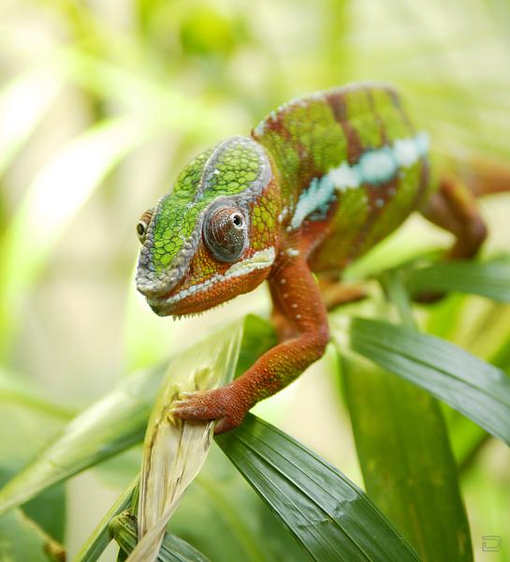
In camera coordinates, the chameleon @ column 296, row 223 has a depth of 254 mm.
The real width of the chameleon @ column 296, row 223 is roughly 56 mm.
